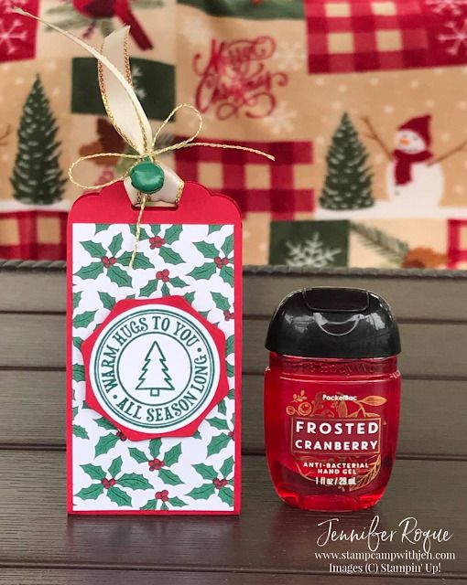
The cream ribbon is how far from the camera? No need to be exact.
394 millimeters

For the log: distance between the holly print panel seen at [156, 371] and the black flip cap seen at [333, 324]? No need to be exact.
63 millimeters

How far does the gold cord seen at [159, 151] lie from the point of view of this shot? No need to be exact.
396 millimeters

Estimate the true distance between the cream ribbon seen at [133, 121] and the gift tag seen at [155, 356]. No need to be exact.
81 millimeters

